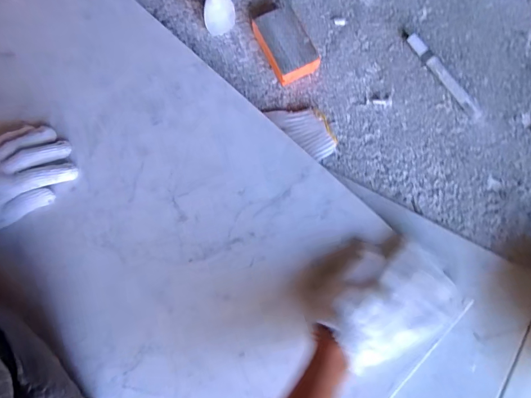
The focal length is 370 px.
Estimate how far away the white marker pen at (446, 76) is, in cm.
50.4
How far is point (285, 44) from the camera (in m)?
0.490
